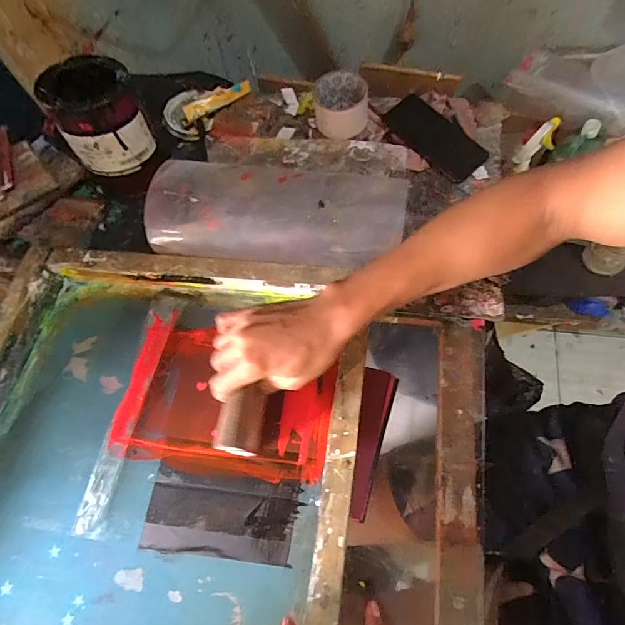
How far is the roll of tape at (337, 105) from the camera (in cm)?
58.2
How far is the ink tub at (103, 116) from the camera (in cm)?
50.6
